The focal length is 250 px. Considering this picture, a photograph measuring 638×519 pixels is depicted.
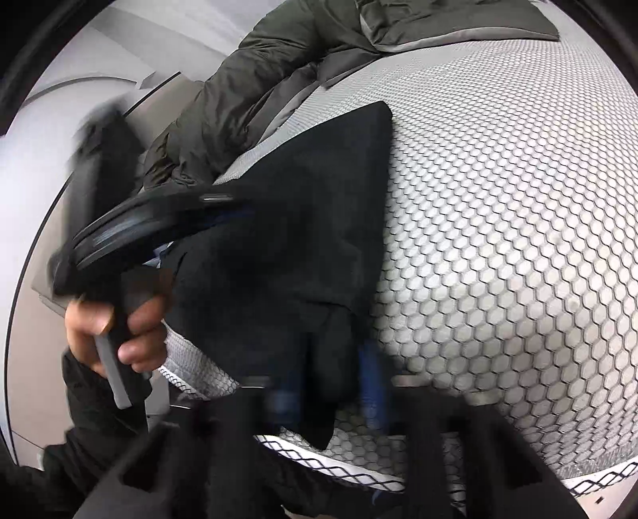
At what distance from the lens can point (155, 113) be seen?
3.661 feet

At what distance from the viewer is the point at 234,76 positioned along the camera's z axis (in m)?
0.581

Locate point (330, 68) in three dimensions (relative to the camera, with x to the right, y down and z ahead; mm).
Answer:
(3, -617, 541)

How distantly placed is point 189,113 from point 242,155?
0.305 metres

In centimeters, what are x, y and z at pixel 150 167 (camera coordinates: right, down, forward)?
(-80.1, -49.7, 82.3)

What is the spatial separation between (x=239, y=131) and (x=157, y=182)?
49.5cm

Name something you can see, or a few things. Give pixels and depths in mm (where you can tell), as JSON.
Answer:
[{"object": "grey sheet", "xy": [419, 44]}, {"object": "dark olive padded jacket", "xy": [259, 80], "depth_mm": 602}, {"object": "pants", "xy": [311, 224]}]

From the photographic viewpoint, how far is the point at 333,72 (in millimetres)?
536

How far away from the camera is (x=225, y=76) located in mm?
581

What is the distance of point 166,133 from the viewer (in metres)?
0.832

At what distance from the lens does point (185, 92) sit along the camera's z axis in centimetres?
133.3

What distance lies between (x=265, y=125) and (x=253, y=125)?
0.142 feet

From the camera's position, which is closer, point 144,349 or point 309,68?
point 144,349

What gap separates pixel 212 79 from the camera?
0.587m

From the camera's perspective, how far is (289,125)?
0.573 m

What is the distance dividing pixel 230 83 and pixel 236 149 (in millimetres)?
247
